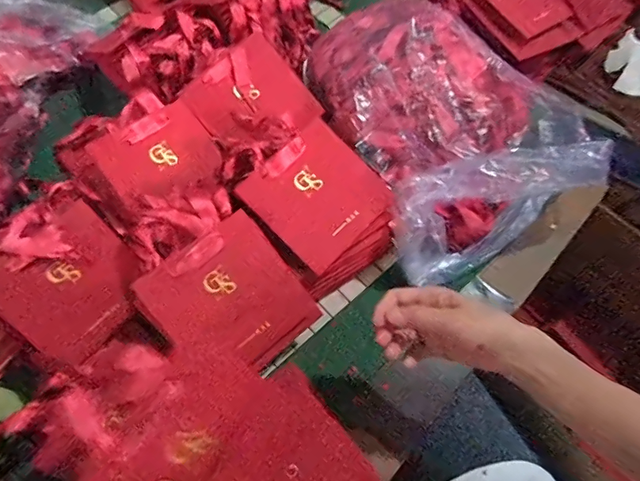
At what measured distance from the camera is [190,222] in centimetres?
49.7

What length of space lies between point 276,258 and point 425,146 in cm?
24.1

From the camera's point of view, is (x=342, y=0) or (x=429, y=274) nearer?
(x=429, y=274)

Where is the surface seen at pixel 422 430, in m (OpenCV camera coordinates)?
(0.136, 0.253, 0.613)

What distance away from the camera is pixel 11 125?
2.014 ft

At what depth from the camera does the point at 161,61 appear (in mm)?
625

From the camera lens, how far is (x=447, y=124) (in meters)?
0.575

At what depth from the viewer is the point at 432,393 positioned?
0.623 meters

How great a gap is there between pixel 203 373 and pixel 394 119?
0.380 metres

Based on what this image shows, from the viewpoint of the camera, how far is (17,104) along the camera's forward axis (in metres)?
0.635

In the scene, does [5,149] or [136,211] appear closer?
[136,211]

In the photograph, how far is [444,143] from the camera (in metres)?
0.573

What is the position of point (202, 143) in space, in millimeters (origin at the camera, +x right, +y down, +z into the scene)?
(-152, -125, 574)

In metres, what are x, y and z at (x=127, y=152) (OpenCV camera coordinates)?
(-0.226, -0.103, 0.519)

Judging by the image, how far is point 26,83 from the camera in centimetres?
64.7

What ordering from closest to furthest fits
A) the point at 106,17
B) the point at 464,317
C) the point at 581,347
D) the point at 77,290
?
the point at 464,317
the point at 77,290
the point at 106,17
the point at 581,347

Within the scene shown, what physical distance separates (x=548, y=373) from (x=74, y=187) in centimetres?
53.2

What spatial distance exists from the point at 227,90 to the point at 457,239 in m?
0.354

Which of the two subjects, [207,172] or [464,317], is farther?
[207,172]

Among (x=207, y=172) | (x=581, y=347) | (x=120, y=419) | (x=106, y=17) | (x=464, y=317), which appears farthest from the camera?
(x=581, y=347)

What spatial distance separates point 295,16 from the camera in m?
0.707

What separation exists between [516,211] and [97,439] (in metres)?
0.527

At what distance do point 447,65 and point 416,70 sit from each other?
0.141 feet
